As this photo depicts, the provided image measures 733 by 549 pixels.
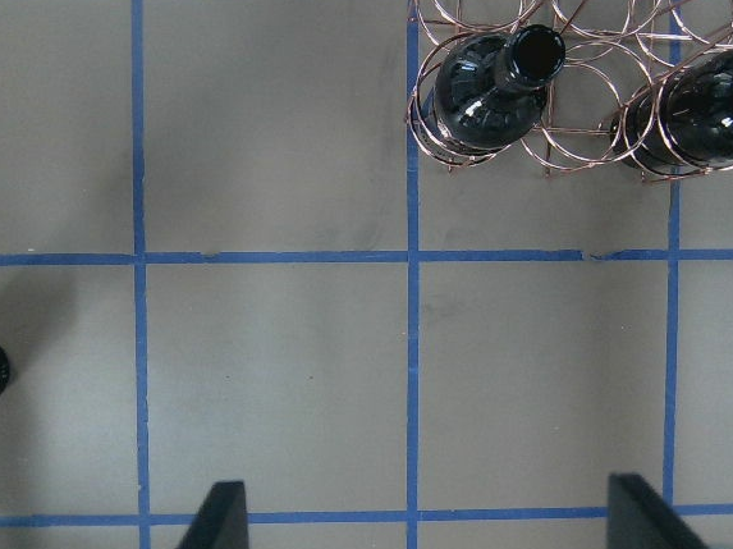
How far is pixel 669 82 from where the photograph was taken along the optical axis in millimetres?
414

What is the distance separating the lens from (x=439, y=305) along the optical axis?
53.4cm

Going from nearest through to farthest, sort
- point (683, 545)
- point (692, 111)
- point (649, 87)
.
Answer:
point (683, 545) < point (692, 111) < point (649, 87)

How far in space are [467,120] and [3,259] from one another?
16.91 inches

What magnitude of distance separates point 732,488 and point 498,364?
0.825 feet

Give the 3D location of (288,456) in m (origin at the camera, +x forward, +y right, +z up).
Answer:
(0.543, -0.071, -0.166)

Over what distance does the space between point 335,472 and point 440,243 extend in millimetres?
230

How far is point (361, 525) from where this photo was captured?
54.7 cm

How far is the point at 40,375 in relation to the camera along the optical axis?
54.0cm

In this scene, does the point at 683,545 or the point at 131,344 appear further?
the point at 131,344

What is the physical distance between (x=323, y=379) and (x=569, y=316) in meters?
0.232

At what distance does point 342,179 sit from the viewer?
0.528 metres

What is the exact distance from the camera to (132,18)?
52.0 cm

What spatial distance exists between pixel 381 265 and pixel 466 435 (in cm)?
17.4

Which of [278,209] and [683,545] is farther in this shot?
[278,209]

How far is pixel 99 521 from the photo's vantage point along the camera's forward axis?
0.548 m

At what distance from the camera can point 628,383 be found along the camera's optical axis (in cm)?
53.7

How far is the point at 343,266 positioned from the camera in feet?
1.747

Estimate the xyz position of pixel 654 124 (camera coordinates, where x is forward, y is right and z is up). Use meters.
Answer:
(0.425, 0.211, 0.110)

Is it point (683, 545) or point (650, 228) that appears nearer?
point (683, 545)

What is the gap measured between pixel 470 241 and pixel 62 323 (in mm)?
373

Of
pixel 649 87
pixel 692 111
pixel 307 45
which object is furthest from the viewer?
pixel 307 45

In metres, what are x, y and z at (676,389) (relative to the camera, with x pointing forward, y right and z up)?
(0.538, 0.286, -0.106)
